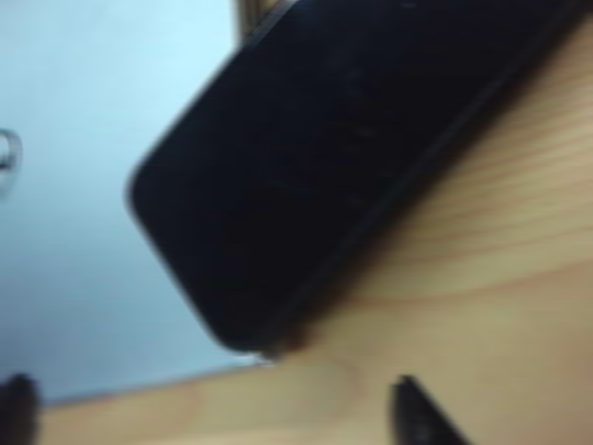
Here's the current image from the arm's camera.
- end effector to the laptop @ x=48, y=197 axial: 16.4 centimeters.
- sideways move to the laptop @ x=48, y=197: Left by 9.5 centimeters.
